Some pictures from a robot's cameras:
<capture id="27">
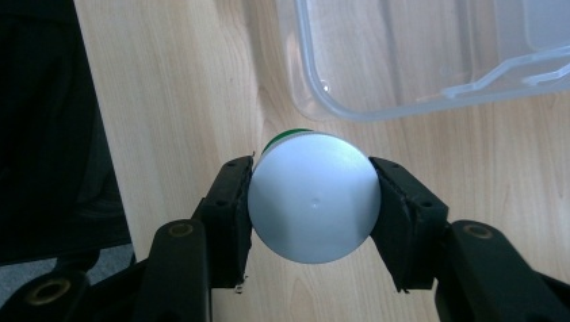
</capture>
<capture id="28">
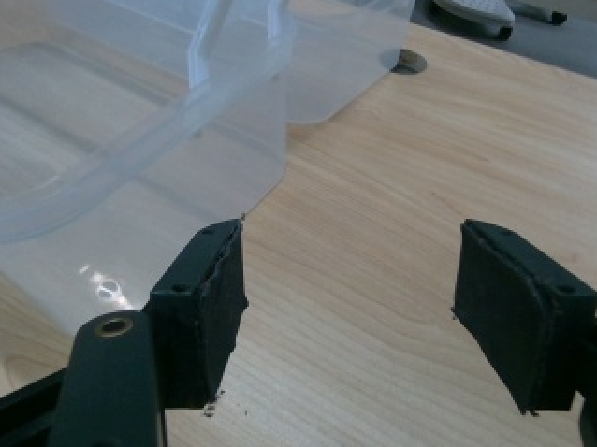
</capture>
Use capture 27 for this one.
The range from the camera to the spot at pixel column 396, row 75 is 27.1 centimetres.
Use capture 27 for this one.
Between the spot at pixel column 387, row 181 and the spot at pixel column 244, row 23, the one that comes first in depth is the spot at pixel column 387, row 181.
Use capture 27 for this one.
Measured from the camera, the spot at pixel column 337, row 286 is 27.8 centimetres away.
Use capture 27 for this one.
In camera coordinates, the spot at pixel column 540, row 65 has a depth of 28.9 centimetres.
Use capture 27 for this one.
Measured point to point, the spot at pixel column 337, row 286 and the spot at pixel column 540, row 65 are 29.4 centimetres apart.
